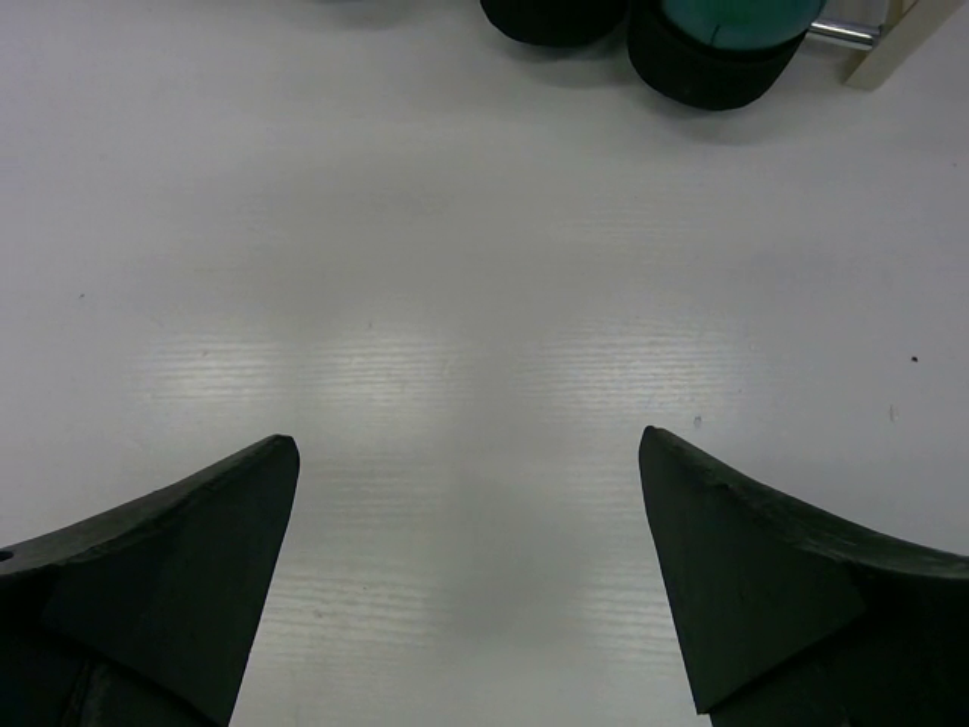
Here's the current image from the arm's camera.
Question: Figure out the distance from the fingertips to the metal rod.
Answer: 27.1 cm

